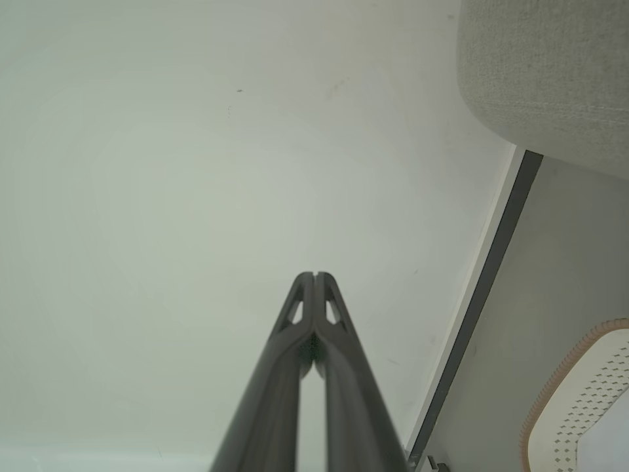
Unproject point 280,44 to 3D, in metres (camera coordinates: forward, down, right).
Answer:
(0.547, -0.314, -0.056)

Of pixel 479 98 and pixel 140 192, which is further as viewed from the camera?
pixel 140 192

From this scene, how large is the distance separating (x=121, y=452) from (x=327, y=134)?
1.11 m

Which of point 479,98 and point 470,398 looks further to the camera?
point 470,398

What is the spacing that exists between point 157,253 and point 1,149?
1.067 ft

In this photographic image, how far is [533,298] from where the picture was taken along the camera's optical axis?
0.63 metres

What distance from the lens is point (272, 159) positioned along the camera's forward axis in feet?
2.04

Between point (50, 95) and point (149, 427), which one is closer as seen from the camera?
point (50, 95)

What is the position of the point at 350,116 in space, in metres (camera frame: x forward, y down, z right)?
(0.598, -0.217, 0.065)

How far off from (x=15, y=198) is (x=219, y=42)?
49.8 cm

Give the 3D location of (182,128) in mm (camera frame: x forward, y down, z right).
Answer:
(589, -193, -237)

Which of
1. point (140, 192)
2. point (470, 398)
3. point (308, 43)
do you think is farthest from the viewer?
point (470, 398)

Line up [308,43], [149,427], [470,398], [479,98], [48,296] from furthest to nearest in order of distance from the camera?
[149,427], [470,398], [48,296], [308,43], [479,98]

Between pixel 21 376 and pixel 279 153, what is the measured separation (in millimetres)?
895

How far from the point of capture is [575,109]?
0.21 meters

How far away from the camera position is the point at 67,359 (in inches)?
30.66

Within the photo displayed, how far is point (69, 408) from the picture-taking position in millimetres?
847

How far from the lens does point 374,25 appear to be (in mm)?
543

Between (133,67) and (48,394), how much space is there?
0.87 metres

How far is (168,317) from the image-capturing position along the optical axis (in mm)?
749

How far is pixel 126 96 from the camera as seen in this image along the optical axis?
564mm

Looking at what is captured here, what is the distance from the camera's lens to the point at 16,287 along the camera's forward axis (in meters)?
0.69

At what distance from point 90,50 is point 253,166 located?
0.32 m
